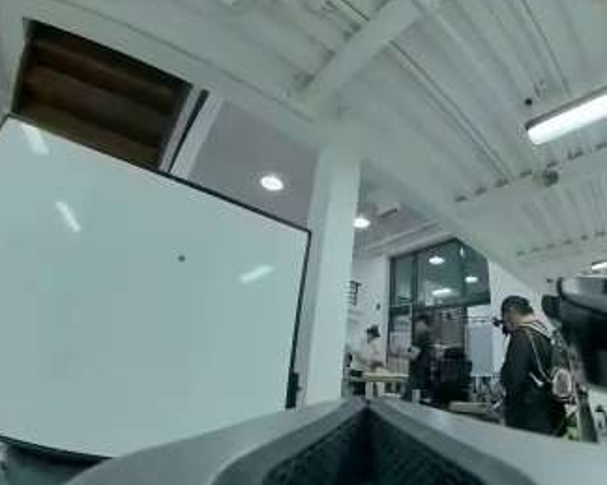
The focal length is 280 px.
How far from the camera would you say the spot at pixel (448,201) is?
(A) 245 cm
(B) 470 cm
A
What's the z-distance of the whiteboard at (105,300) from the camera?
(A) 73 cm
(B) 17 cm
(C) 35 cm
A
What's nearer the camera in this picture, the spot at pixel (555,115) or the spot at pixel (291,382)?
(A) the spot at pixel (555,115)
(B) the spot at pixel (291,382)
B
Range to the spot at pixel (532,42)?
(A) 76 cm
(B) 157 cm
(C) 109 cm
C
Which of the spot at pixel (454,169) and the spot at pixel (489,15) is at the front, depth-wise?
(A) the spot at pixel (454,169)
(B) the spot at pixel (489,15)
B
